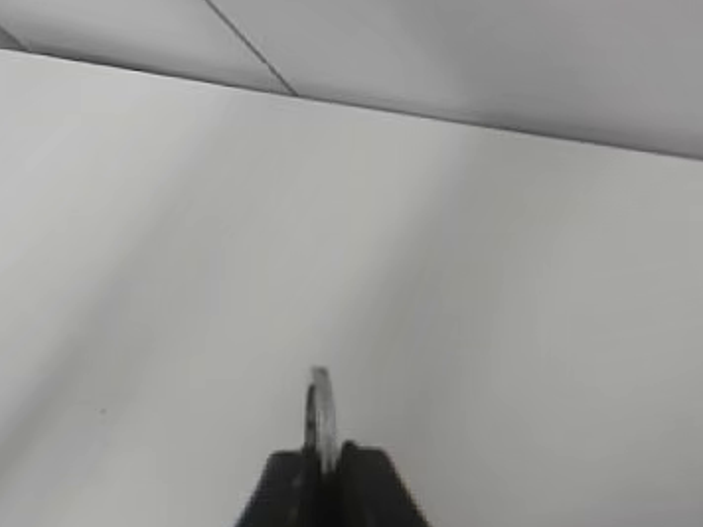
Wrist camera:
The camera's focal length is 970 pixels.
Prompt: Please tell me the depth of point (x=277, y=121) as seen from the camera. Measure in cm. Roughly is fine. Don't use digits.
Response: Forty-four centimetres.

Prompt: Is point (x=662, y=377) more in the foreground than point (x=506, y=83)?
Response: Yes.

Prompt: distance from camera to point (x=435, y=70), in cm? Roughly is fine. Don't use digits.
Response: Thirty-five centimetres.

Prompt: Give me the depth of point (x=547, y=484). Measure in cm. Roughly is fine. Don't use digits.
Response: Twenty-seven centimetres.

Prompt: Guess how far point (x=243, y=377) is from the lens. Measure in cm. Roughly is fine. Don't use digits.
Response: Thirty-seven centimetres.

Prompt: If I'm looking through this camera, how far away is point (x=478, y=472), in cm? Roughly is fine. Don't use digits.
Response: Twenty-eight centimetres.

